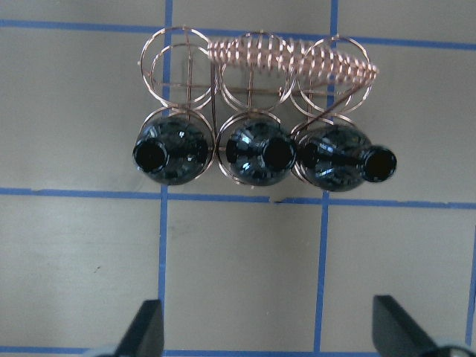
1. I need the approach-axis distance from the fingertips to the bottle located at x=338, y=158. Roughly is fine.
171 millimetres
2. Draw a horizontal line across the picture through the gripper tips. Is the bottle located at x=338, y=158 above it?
Yes
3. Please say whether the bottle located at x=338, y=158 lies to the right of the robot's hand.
Yes
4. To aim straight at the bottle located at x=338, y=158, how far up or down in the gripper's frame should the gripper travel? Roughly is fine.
Up by 62 millimetres
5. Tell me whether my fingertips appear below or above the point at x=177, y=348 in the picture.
Above
